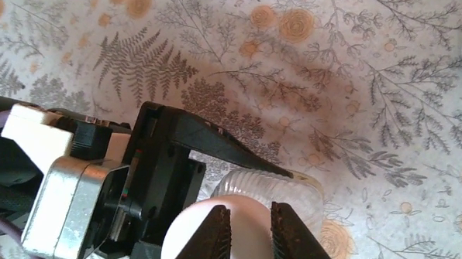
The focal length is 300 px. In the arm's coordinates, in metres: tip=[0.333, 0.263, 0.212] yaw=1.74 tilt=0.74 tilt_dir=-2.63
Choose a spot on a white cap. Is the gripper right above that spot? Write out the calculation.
White cap: at (249, 240)
Going straight down, the gripper lands at: (256, 217)
Offset right in the image ≈ -0.002 m
Offset up in the image ≈ -0.008 m
Image right, in the arm's axes = (cos(yaw), sin(yaw)) = (cos(1.74), sin(1.74)) = (-0.168, 0.986)
Image up, in the arm's axes = (-sin(yaw), cos(yaw)) = (-0.986, -0.168)
Move = offset right · image right + offset up · image up = -0.002 · (-0.168, 0.986) + (-0.008) · (-0.986, -0.168) = (0.008, -0.001) m
New position = tip + move = (0.333, 0.263) + (0.008, -0.001) = (0.341, 0.262) m
Distance to move = √(0.008² + (-0.001)²) = 0.008 m
Lined up (within 0.02 m)? 0.008 < 0.02, so yes
